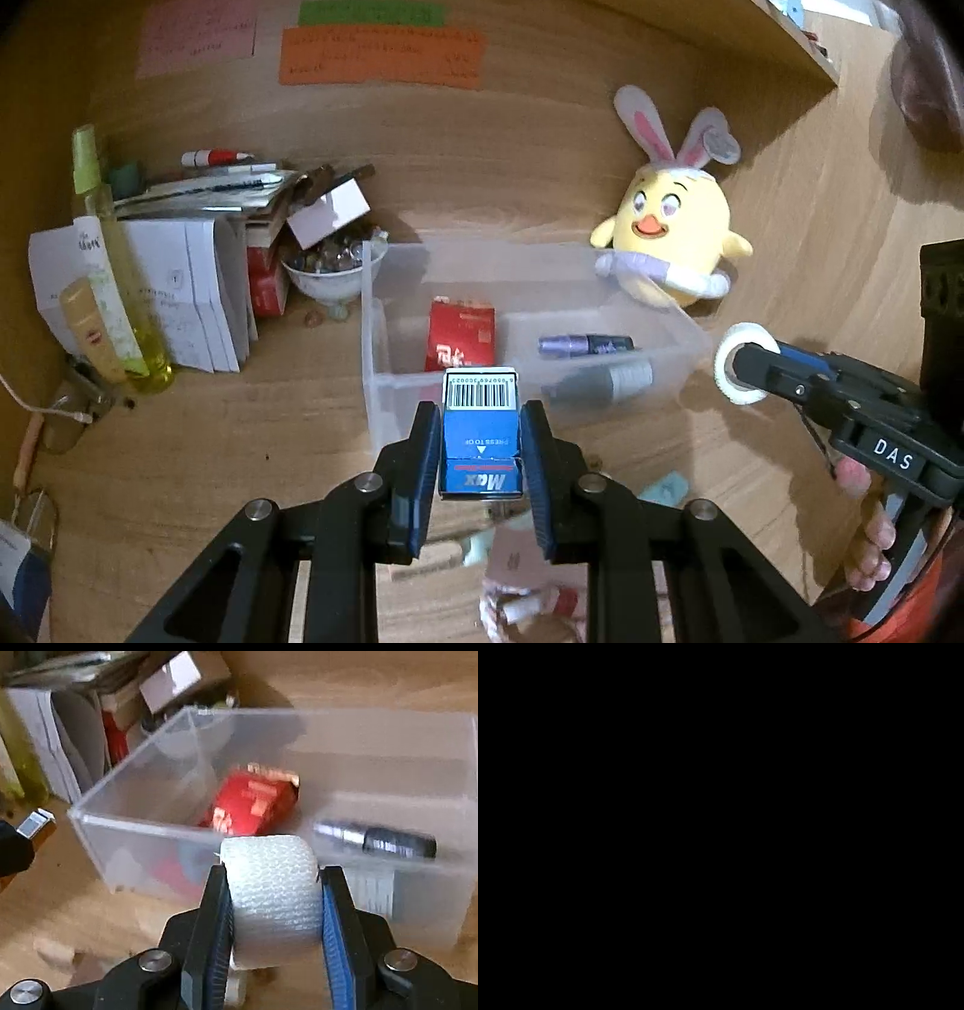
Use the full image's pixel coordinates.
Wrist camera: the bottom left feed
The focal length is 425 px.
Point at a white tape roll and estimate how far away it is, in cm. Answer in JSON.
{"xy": [271, 893], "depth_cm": 11.1}
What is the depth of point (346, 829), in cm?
28.5
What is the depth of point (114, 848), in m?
0.272
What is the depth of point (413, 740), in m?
0.318
